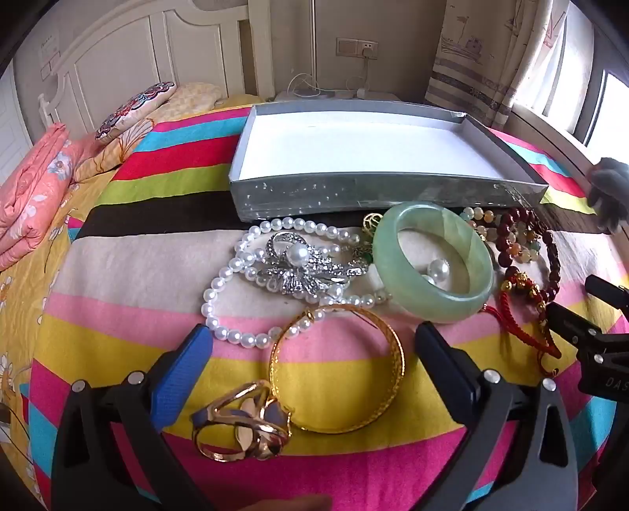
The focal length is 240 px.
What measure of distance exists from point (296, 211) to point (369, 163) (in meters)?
0.094

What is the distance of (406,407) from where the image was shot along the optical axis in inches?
3.60

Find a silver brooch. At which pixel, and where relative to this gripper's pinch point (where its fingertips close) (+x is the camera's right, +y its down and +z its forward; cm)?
(299,271), offset (-0.7, -2.8, -0.9)

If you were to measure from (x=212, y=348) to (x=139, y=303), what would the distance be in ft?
0.212

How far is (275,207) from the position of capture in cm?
14.4

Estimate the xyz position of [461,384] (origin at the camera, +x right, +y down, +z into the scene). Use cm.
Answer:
(5.0, 4.3, 6.3)

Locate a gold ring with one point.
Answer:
(236,436)

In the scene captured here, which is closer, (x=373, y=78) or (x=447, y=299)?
(x=447, y=299)

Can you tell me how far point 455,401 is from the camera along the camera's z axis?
6.4 centimetres

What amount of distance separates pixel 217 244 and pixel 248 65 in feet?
3.248

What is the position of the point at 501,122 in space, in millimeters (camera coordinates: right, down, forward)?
(500, -365, 422)

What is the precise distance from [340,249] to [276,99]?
90.9 centimetres

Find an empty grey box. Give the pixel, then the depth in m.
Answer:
(354, 193), 0.145 m

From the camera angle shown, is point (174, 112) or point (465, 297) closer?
point (465, 297)

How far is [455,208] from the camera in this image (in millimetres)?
164

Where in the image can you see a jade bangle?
(425, 291)

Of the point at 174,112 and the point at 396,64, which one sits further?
the point at 396,64

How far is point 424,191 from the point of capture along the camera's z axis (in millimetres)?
150

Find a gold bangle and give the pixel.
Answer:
[399,362]

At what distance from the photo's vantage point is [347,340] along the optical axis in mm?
113

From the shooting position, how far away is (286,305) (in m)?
0.124

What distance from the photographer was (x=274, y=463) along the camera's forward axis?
77mm

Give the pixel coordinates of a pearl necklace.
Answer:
[208,307]
